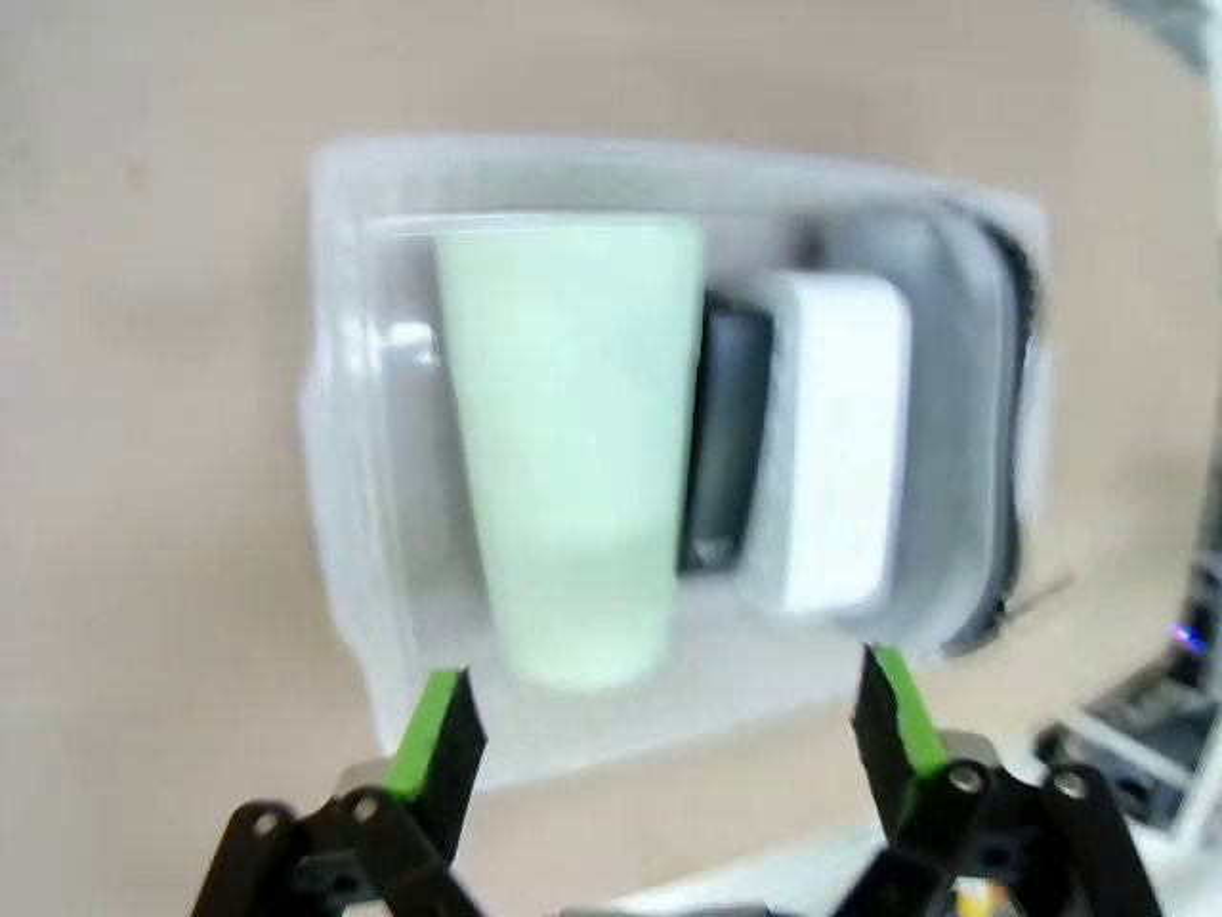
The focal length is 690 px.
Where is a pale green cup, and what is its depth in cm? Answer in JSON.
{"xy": [569, 314], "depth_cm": 21.0}
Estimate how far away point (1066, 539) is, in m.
0.44
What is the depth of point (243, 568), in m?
0.25
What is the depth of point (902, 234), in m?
0.25
